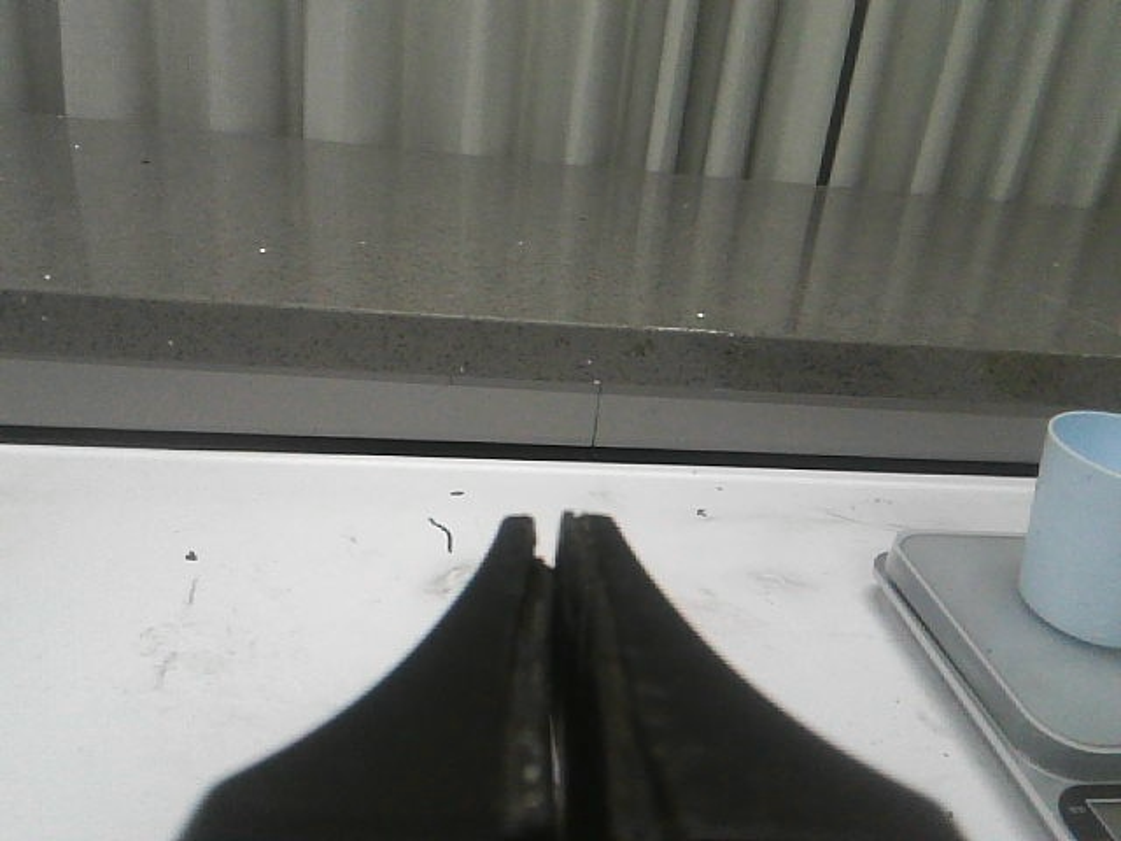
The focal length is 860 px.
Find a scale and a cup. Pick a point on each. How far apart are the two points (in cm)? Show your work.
Scale: pixel (1037, 687), depth ≈ 34.4 cm
Cup: pixel (1072, 547), depth ≈ 36.1 cm
Offset across the image ≈ 5.8 cm
Depth offset = 36.1 − 34.4 = 1.7 cm
Total distance = √(offset across the image² + depth offset²) = √(5.8² + 1.7²) = 6.0 cm
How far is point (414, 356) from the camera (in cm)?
51.7
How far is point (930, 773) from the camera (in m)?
0.344
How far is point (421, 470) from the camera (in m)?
0.527
